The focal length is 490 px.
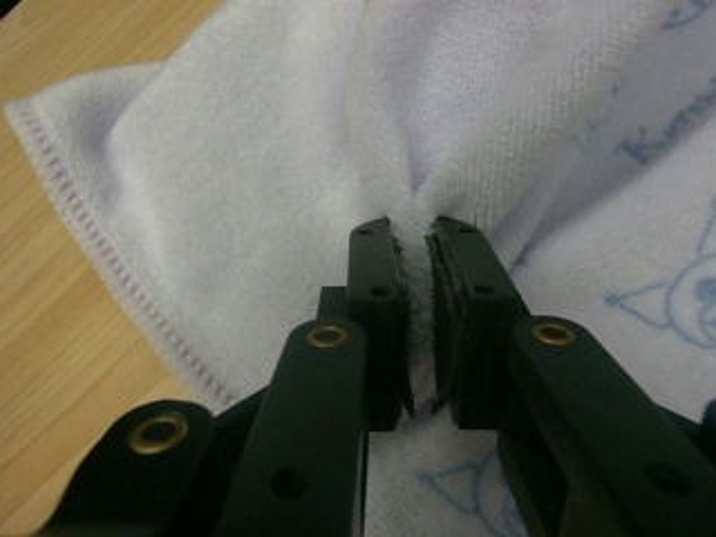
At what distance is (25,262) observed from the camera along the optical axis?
6.50 inches

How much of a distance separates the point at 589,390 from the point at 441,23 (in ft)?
0.349

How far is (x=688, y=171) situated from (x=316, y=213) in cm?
8.5

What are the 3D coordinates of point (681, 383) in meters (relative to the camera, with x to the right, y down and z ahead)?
(0.060, 0.021, 0.086)

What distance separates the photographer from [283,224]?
13.0 centimetres

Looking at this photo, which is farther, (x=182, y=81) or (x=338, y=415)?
(x=182, y=81)

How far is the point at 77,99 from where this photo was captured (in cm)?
15.9

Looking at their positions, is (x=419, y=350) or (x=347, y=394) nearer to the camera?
(x=347, y=394)

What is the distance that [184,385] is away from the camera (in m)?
0.117

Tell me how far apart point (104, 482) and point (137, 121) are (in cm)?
13.0

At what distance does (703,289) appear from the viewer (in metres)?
0.090

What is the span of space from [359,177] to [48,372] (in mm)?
109

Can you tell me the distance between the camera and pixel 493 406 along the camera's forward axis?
8.3cm

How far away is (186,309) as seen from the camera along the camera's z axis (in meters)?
0.128

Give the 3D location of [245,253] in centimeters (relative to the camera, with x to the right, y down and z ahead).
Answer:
(-3.0, -0.4, 13.1)

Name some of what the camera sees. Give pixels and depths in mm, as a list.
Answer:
- towel (274,135): 142 mm

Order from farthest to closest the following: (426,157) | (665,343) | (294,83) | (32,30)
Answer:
1. (32,30)
2. (294,83)
3. (426,157)
4. (665,343)

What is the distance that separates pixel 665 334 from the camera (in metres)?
0.090
